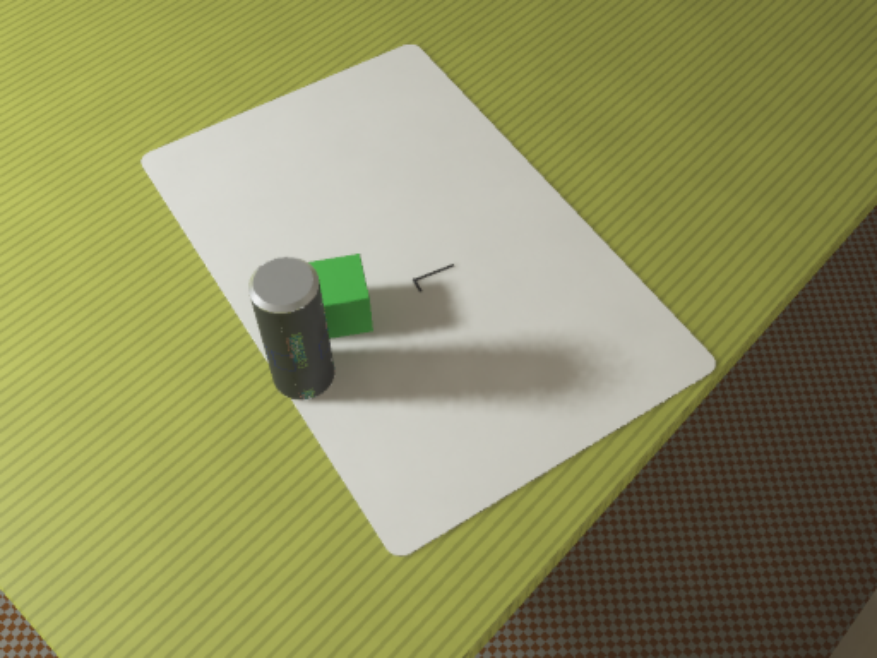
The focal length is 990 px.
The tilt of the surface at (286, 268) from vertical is 89 deg.
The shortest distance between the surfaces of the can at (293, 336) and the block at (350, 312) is 1.0 centimetres.
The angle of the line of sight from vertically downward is 35 deg.
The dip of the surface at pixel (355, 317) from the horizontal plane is 90 deg.
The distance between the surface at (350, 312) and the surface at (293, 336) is 9.9 centimetres.
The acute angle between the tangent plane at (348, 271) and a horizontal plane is 0 deg.
